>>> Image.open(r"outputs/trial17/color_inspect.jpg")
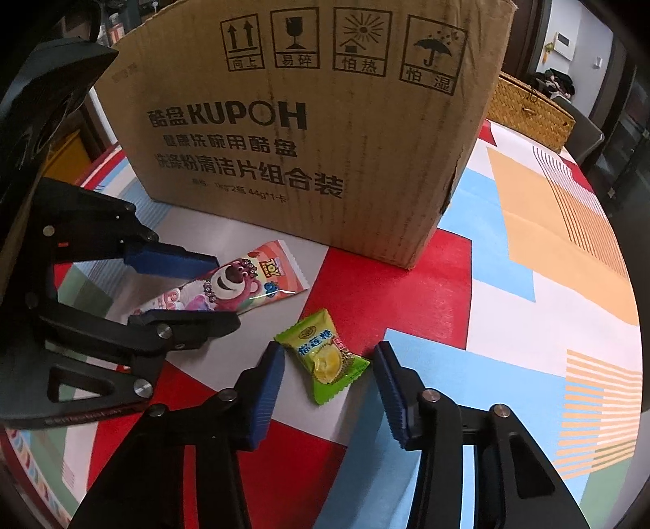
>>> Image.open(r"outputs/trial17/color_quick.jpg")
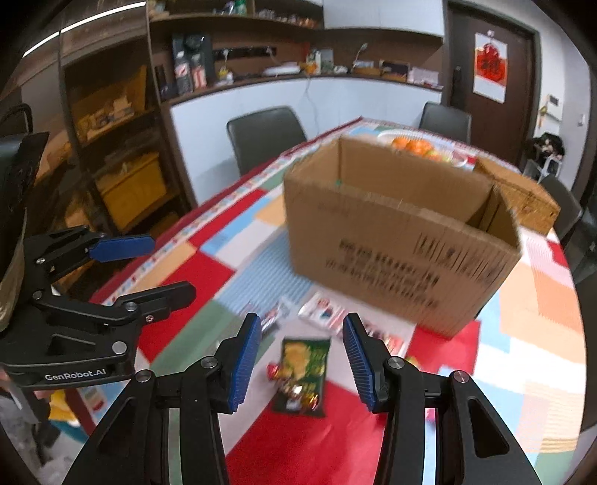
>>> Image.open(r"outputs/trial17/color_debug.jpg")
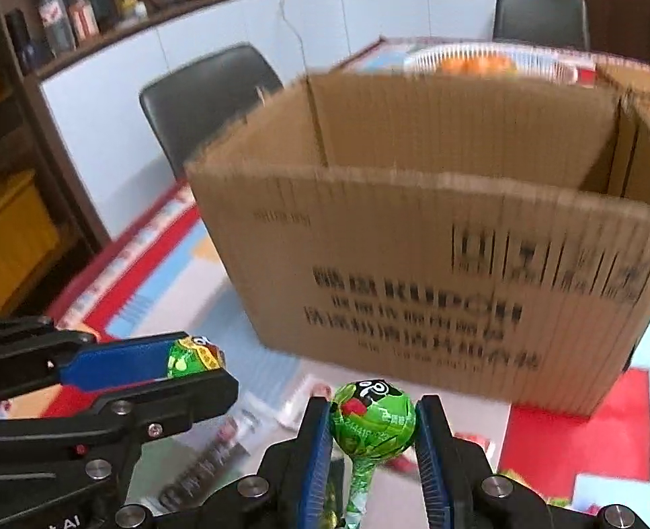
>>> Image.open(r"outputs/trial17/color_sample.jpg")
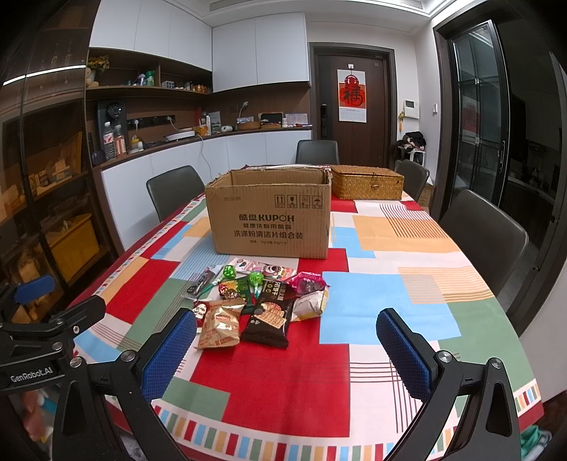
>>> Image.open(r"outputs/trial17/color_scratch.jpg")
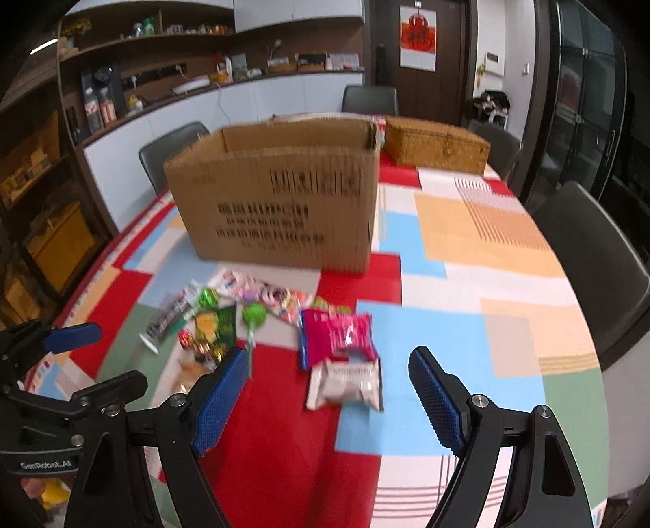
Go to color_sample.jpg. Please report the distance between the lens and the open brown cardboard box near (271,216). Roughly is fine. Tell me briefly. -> Roughly 0.38 m from the viewpoint.
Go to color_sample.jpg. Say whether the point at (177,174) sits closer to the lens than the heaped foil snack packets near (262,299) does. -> Nope
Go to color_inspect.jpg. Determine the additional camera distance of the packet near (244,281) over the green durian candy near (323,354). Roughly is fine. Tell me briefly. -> 0.02 m more distance.
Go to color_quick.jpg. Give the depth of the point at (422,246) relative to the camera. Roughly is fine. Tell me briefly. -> 0.17 m or so.
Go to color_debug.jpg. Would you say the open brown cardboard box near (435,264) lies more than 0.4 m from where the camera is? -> Nope
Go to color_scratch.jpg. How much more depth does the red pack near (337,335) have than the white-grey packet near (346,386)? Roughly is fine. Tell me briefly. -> Roughly 0.03 m farther from the camera.
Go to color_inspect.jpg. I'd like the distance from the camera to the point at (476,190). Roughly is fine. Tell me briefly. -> 0.19 m.
